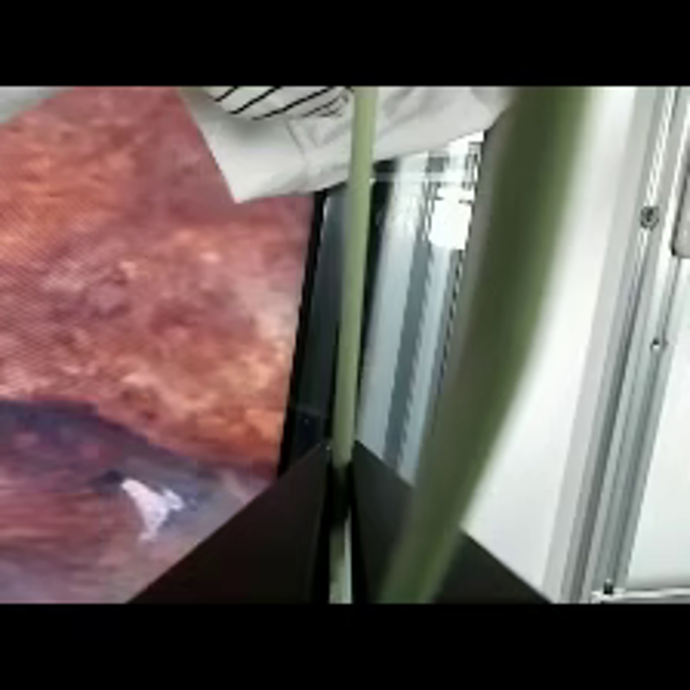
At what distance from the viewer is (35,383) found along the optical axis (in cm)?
25.9

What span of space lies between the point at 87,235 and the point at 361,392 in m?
0.121

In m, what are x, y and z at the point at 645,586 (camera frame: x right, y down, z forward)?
(0.157, 0.112, 0.360)

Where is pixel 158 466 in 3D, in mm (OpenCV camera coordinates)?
(-62, 41, 278)

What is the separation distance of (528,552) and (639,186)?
17.0 cm

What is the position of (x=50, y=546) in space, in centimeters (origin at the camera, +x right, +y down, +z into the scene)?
(-9.9, 6.9, 26.9)

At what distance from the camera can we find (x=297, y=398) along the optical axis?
0.292m

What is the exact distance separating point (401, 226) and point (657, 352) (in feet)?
0.440

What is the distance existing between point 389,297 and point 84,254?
117 millimetres

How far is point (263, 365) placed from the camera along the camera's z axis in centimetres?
28.8

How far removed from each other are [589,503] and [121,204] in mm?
241

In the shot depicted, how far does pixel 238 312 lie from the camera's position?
0.281 metres

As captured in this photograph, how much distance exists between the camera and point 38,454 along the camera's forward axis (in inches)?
10.34

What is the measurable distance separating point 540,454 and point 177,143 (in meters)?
0.203

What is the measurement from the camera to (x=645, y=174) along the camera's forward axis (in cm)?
31.4

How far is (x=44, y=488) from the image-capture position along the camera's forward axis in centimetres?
26.5

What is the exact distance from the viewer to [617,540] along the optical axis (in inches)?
13.49

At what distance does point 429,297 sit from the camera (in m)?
0.300
